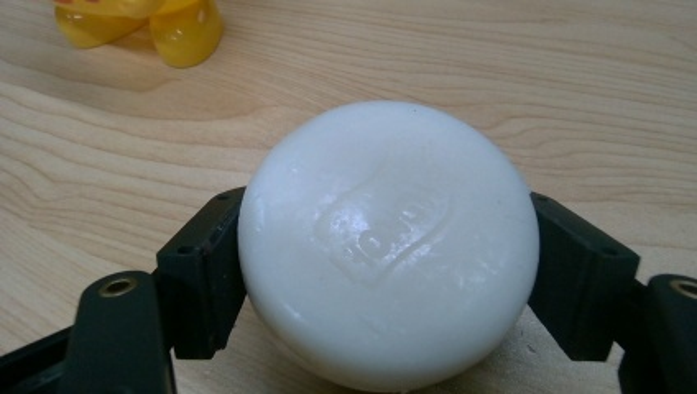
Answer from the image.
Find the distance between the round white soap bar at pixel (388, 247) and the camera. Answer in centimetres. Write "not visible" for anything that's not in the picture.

Approximately 7.0 cm

